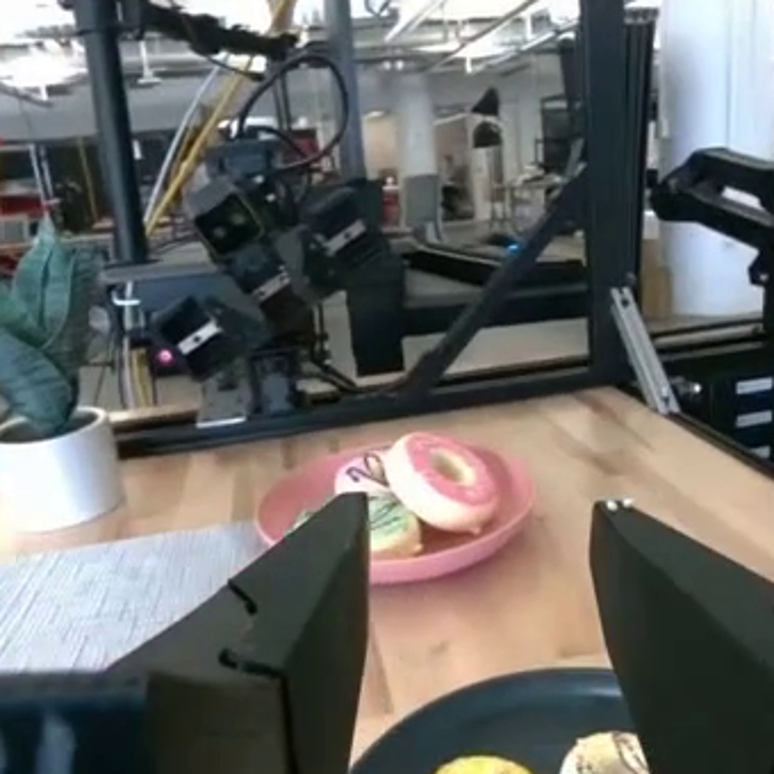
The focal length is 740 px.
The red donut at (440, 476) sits sixteen inches from the gripper's fingertips.
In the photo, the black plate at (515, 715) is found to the right of the gripper.
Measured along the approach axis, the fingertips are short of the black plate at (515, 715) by six inches.
